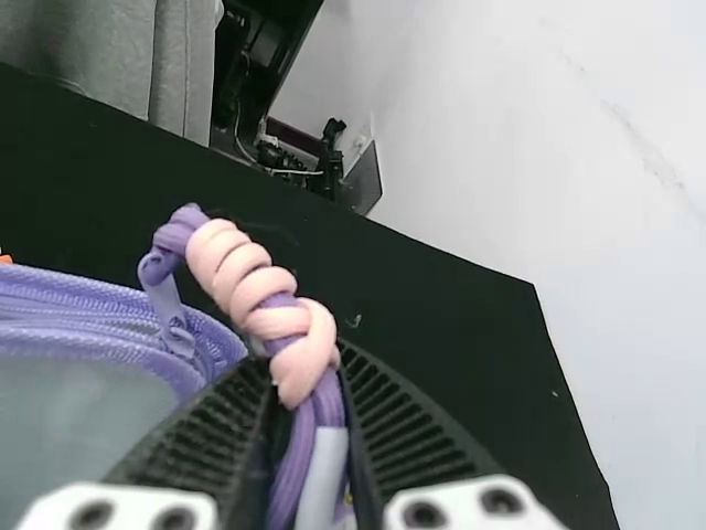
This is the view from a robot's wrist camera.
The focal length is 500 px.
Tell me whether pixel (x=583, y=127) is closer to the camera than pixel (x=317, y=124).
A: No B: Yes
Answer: B
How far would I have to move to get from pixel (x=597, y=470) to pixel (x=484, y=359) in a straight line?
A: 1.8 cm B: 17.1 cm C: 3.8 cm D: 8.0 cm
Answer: B
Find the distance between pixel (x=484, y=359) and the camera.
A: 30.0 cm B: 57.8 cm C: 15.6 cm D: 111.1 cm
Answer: B
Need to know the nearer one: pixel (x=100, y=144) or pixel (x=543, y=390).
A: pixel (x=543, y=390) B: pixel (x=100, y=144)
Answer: B
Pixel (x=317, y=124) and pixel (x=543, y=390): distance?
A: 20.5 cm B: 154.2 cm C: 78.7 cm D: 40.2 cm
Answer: B
